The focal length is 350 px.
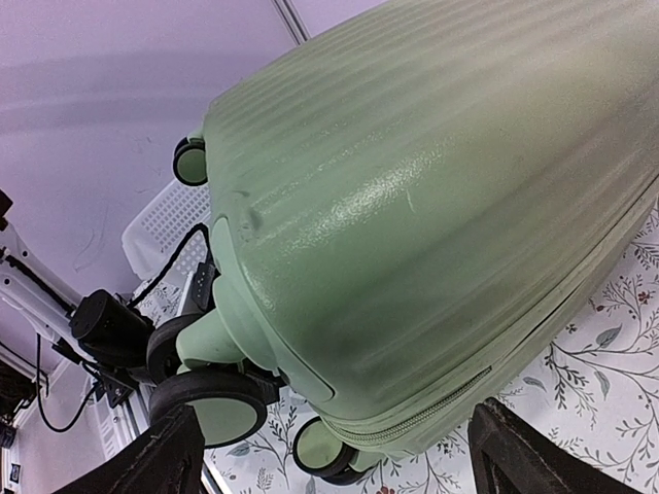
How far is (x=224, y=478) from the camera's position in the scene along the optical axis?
0.313m

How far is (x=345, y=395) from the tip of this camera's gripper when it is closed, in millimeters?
55

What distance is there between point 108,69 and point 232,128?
537mm

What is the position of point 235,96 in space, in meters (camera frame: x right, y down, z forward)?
(-0.101, -0.157, 0.340)

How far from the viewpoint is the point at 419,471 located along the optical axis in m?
0.249

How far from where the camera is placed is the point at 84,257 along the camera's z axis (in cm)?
63.4

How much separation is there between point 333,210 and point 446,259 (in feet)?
0.144

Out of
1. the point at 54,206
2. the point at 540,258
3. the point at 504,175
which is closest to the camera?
the point at 504,175

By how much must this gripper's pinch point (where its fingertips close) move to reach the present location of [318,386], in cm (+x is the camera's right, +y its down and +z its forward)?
(-0.7, 0.8, 4.7)

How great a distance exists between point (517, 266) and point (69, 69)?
2.542ft

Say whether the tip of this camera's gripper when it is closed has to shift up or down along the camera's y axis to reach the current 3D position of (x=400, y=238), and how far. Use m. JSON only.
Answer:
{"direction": "up", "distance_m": 0.054}

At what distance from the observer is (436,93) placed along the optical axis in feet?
0.489

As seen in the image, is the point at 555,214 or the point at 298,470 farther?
the point at 298,470

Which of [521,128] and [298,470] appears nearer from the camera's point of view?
[521,128]

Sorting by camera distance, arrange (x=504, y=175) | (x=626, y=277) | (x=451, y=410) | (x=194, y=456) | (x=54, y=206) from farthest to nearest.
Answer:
(x=54, y=206)
(x=626, y=277)
(x=451, y=410)
(x=504, y=175)
(x=194, y=456)

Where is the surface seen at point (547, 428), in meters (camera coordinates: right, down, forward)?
(0.179, 0.152, 0.224)

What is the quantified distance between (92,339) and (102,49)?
588 mm

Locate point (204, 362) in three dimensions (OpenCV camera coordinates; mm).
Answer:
(-53, 50, 136)

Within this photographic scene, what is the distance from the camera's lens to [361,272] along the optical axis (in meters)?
0.116

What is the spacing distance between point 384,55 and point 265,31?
648mm

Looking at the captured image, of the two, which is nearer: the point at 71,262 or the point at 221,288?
the point at 221,288

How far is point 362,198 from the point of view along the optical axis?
0.396ft

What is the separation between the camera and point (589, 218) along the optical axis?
0.146 meters

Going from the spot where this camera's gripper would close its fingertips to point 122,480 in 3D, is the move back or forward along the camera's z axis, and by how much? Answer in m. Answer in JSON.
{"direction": "back", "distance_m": 0.041}

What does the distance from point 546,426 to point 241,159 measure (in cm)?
30.6

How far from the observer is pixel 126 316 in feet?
0.957

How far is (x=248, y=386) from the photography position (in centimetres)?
14.0
